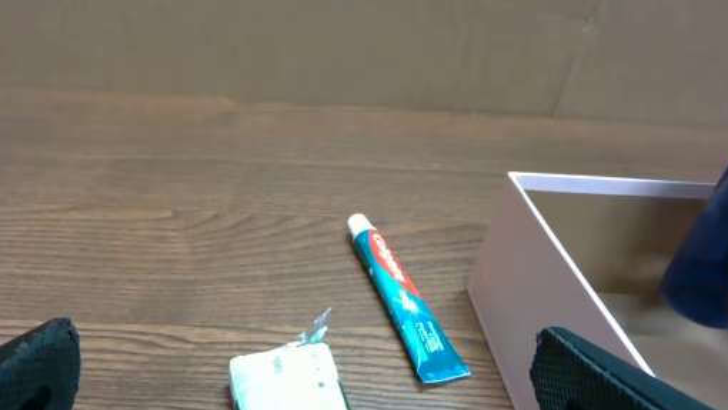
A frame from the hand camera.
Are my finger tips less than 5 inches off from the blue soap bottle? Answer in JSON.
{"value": false}

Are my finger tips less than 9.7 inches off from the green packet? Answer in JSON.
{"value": true}

